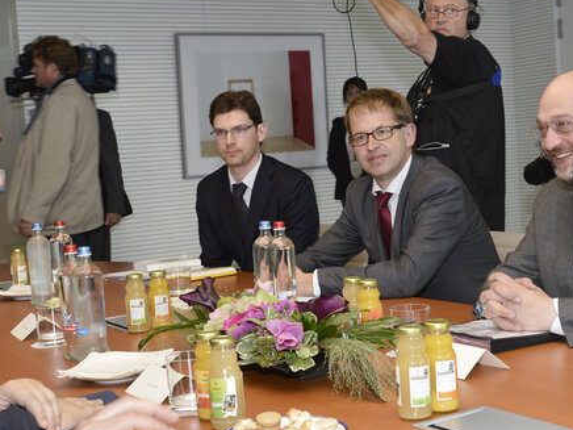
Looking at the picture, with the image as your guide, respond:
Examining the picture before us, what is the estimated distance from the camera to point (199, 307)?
2.10 m

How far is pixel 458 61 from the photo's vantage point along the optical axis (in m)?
3.71

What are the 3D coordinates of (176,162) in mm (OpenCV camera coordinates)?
(-876, -422, 7373)

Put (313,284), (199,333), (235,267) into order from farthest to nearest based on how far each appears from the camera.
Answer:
(235,267)
(313,284)
(199,333)

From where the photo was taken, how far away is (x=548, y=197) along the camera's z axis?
265 cm

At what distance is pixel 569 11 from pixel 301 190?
16.6 feet

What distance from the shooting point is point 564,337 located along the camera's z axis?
6.83ft

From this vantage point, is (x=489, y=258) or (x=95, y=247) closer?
(x=489, y=258)

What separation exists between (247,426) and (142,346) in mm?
773

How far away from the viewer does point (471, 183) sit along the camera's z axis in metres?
4.03

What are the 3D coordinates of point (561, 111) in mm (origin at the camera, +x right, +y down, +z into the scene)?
(760, -287, 2496)

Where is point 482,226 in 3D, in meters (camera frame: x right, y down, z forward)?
(0.68, 0.04, 3.14)

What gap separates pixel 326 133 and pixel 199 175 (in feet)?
3.99

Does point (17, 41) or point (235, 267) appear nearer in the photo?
point (235, 267)

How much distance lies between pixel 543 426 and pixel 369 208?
188 cm

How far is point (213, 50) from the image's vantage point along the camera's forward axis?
740cm

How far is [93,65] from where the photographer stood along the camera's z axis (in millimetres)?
5869

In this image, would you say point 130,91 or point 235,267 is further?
point 130,91

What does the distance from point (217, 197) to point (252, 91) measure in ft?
12.2

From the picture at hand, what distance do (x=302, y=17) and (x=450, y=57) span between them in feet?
14.0

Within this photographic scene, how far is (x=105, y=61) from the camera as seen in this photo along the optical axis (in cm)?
588

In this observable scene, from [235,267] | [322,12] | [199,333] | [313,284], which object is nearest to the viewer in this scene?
[199,333]

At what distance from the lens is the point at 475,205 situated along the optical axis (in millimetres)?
3147
